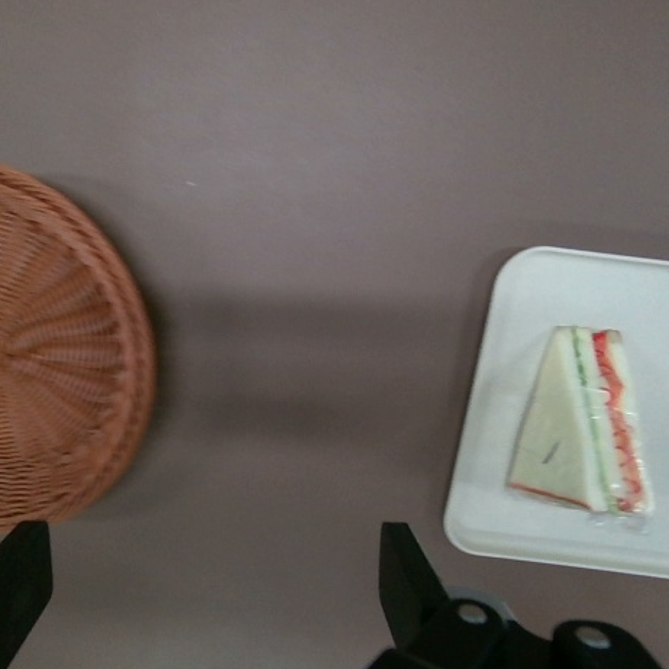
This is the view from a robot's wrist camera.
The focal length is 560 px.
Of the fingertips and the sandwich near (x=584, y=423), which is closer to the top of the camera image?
the sandwich near (x=584, y=423)

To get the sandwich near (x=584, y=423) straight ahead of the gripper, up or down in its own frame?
down

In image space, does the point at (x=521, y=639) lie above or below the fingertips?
below

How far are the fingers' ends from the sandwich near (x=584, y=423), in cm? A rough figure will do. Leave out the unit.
33

